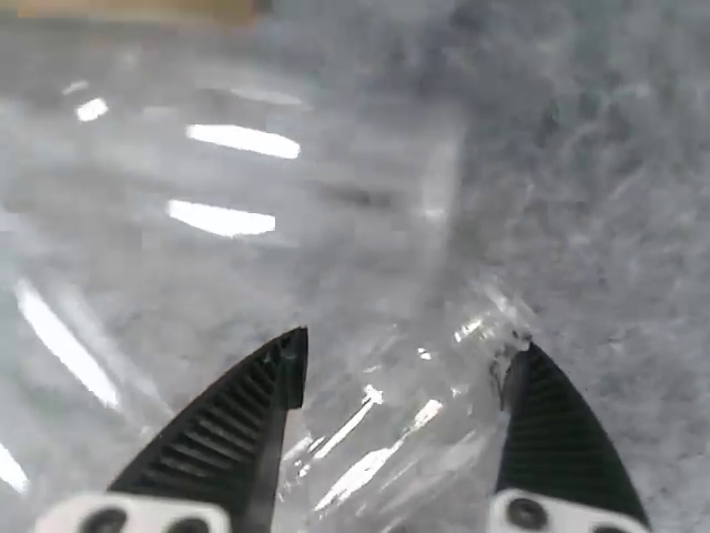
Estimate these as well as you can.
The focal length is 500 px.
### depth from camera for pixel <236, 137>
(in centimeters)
12 centimeters

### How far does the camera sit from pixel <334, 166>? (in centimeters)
12 centimeters

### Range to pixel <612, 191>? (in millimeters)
125 millimeters

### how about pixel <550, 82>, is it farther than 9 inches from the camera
no

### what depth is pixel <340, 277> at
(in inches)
5 inches

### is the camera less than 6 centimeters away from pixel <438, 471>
no

